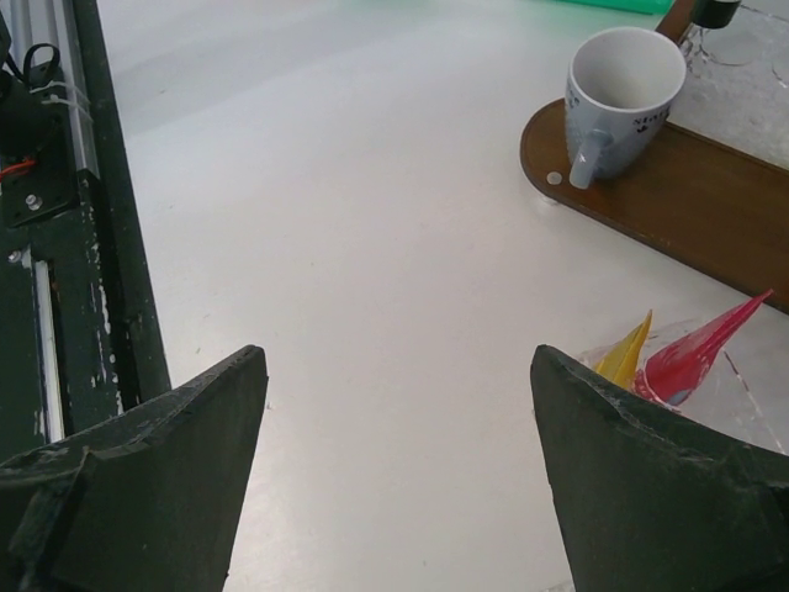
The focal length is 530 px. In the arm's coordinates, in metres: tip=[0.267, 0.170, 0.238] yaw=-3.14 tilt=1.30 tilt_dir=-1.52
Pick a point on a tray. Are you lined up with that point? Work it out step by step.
Tray: at (755, 225)
Spot straight below the gripper: (458, 452)
Error right in the picture ≈ 0.214 m
Error up in the picture ≈ 0.148 m
Picture right, in the arm's axes = (cos(yaw), sin(yaw)) = (cos(-3.14), sin(-3.14)) = (-1.000, -0.002)
Picture up, in the arm's axes = (-sin(yaw), cos(yaw)) = (0.002, -1.000)
Move = error right × picture right + error up × picture up = 0.214 × (-1.000, -0.002) + 0.148 × (0.002, -1.000) = (-0.214, -0.148) m
Target = tip + move = (0.267, 0.170) + (-0.214, -0.148) = (0.053, 0.022) m
Length of the move = √((-0.214)² + (-0.148)²) = 0.260 m
Lined up (within 0.02 m)? 0.260 ≥ 0.02, so no
